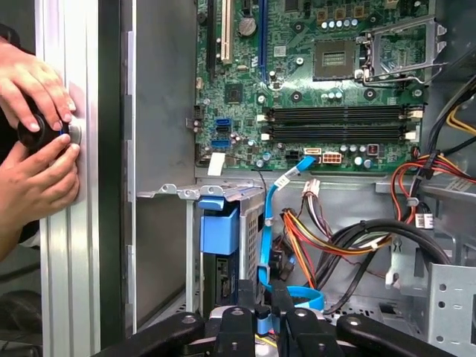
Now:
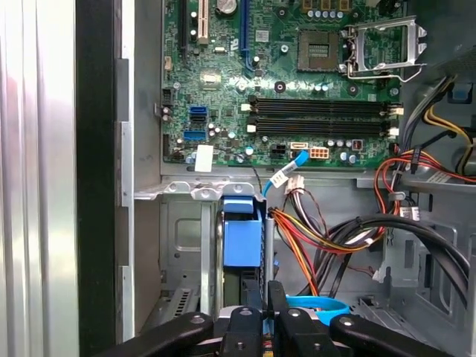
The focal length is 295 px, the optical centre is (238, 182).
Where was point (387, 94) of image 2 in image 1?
[409, 96]
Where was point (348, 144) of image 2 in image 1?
[362, 149]
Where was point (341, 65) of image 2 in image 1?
[357, 71]
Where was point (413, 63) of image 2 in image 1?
[431, 63]
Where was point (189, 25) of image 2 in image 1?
[217, 49]
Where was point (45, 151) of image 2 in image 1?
hidden
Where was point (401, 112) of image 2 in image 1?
[419, 115]
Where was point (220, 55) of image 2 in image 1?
[242, 72]
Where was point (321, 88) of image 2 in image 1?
[335, 95]
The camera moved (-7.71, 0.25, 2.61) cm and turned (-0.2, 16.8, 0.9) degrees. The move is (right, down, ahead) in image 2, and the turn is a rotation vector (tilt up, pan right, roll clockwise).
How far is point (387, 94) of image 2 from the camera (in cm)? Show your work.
Match in image 1: (409, 96)
Lens distortion: small
Corrected for the turn = (409, 96) rotated by (0.2, -16.8, -0.9) degrees = (307, 103)
Disparity in x = 307 − 387 = -80 px
Pixels from centre = 307 − 238 = 69 px
Depth = (focal length × move right − pixels from centre × move ahead) / disparity = (295 × (-7.71) − 69 × 2.61) / (-80) = (-2274.45 − 180.09) / (-80) = -2454.54 / (-80) = 30.7 cm
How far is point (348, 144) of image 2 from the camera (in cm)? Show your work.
Match in image 1: (362, 149)
Lens distortion: small
Corrected for the turn = (362, 149) rotated by (0.2, -16.8, -0.9) degrees = (269, 149)
Disparity in x = 269 − 348 = -79 px
Pixels from centre = 269 − 238 = 31 px
Depth = (focal length × move right − pixels from centre × move ahead) / disparity = (295 × (-7.71) − 31 × 2.61) / (-79) = (-2274.45 − 80.91) / (-79) = -2355.36 / (-79) = 29.8 cm
